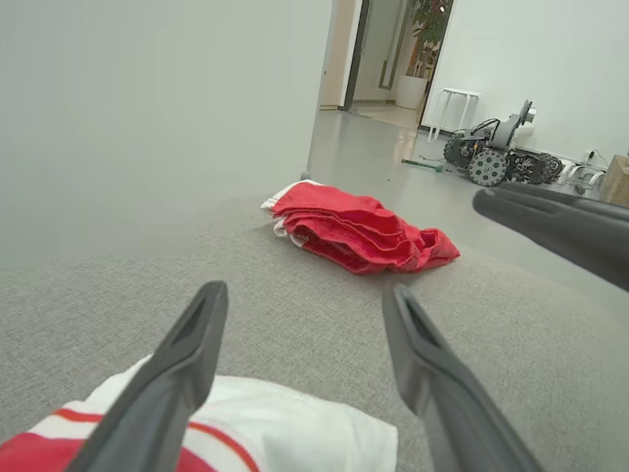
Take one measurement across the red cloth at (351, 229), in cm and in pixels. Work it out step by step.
Physical span ≈ 16.0 cm
Edges: (283, 196), (429, 268)
Span in pixels = √((429 - 283)² + (268 - 196)²) = 163 px
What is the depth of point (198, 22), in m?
0.66
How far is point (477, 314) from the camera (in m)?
0.34
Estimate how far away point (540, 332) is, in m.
0.33
